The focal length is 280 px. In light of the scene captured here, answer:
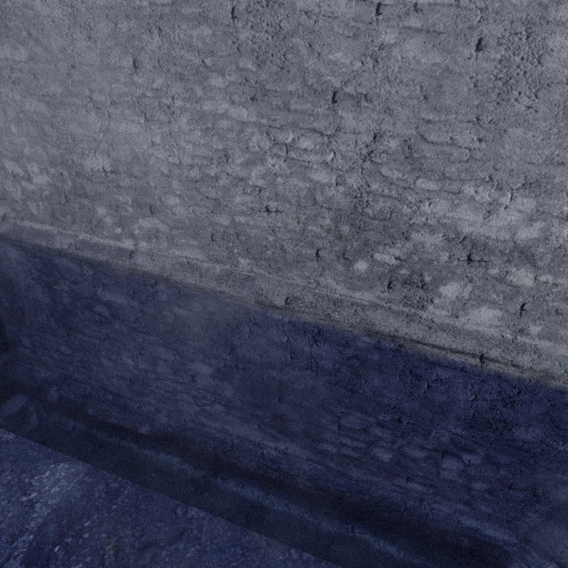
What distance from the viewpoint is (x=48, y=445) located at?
11.0 ft

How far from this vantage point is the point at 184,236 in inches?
106

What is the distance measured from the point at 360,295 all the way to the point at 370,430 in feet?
4.56

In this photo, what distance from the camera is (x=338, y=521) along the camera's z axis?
3133 millimetres

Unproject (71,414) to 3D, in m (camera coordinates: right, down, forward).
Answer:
(-2.75, 1.68, 3.68)

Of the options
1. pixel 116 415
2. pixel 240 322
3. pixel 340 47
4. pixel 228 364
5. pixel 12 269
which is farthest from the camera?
pixel 116 415

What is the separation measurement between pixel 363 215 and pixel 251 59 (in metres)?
1.39

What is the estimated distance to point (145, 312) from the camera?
2.91 m

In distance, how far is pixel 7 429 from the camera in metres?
3.46

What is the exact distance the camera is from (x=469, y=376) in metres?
2.29

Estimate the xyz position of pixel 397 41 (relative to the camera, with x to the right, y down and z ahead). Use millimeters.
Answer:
(724, -1552, 1816)

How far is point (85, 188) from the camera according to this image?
9.11ft

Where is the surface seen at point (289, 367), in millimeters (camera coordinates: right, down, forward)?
(55, 800, 2709)

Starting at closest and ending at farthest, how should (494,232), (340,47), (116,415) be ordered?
(340,47)
(494,232)
(116,415)

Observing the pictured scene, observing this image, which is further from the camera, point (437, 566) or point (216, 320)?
point (437, 566)

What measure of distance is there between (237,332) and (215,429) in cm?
148

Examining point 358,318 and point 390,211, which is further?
point 358,318

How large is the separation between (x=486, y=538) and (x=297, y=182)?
156 inches

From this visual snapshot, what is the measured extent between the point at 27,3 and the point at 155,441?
442 centimetres

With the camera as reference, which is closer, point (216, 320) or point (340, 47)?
point (340, 47)

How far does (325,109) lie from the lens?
6.71 ft

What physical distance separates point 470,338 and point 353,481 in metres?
2.05

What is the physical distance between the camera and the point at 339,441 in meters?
2.95
